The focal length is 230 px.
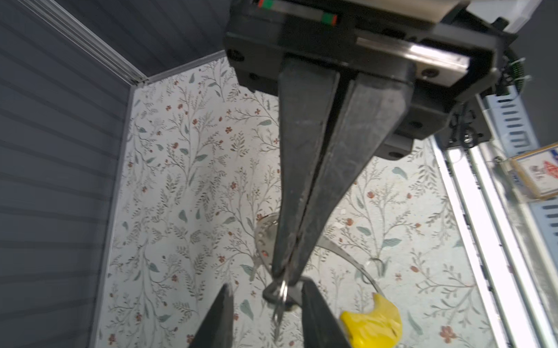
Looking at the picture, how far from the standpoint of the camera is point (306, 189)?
0.087 metres

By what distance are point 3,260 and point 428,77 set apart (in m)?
0.660

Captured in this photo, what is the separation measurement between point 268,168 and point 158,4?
0.459 metres

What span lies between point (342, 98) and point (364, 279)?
0.363m

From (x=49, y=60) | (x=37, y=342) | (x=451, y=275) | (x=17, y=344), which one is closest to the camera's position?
(x=451, y=275)

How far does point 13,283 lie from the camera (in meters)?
0.406

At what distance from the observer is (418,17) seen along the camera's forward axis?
83 mm

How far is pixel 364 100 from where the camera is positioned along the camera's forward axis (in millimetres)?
80

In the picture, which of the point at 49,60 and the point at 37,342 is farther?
the point at 49,60

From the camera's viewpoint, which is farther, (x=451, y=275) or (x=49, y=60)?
(x=49, y=60)

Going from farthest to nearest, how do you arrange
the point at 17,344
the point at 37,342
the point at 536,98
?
the point at 37,342 → the point at 17,344 → the point at 536,98

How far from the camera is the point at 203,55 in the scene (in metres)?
0.676

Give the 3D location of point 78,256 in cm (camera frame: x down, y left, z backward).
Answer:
(17.8, 46.4, -51.7)

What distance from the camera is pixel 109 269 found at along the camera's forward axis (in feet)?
1.735

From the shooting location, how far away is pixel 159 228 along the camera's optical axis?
0.518 meters

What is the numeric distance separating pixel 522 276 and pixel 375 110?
0.410 metres

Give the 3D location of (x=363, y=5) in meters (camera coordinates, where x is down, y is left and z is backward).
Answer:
(-0.058, -0.031, -0.084)

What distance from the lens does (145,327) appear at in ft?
1.530

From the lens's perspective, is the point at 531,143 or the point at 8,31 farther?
the point at 8,31

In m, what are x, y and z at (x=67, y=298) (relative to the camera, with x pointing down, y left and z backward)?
(0.252, 0.460, -0.486)

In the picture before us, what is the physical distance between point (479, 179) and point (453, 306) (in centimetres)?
17.9

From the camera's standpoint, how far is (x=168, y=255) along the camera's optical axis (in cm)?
49.4

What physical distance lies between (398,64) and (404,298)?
0.376 m
